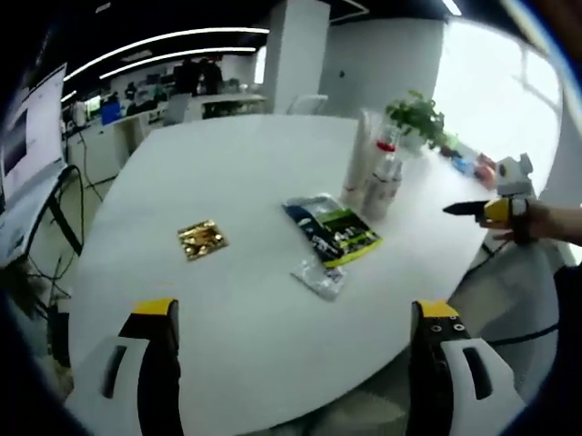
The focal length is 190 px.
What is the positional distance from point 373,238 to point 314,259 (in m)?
0.113

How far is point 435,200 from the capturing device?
457 millimetres

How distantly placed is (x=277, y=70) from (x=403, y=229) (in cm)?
286.7

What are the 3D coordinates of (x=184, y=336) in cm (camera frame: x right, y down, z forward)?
(-12.0, 12.9, 15.4)

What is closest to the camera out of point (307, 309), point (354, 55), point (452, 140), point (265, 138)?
point (307, 309)

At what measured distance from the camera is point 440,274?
250 millimetres

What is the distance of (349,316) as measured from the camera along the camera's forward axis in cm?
19.9

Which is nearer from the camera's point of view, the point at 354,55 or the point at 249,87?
the point at 354,55

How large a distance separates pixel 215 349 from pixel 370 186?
33.0 centimetres

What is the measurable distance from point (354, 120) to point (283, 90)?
1.772 m

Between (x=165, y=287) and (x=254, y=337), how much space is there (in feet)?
0.423

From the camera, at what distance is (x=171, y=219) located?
0.287 m

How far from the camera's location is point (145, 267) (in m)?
0.207

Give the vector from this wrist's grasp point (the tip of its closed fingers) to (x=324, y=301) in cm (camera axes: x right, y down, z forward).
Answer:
(3.7, 5.0, 8.9)

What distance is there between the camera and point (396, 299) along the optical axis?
0.714ft

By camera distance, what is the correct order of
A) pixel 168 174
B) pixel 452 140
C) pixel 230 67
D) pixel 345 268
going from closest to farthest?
pixel 345 268 < pixel 168 174 < pixel 452 140 < pixel 230 67

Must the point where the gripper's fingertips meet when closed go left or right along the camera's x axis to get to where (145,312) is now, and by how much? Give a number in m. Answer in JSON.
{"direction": "left", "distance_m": 0.078}

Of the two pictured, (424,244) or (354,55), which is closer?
(424,244)

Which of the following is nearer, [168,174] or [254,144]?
[168,174]

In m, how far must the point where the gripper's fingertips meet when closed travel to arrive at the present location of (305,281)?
0.114

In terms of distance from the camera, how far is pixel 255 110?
2736mm

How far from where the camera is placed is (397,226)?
0.339m

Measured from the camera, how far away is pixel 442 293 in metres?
0.221

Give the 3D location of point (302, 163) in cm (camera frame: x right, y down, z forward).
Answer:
(1.9, -14.5, 50.4)

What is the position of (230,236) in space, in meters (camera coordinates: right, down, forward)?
(-0.097, 0.029, 0.277)

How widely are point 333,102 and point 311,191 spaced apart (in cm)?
351.2

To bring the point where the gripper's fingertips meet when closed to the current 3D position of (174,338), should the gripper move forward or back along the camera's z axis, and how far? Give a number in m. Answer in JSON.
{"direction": "back", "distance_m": 0.058}
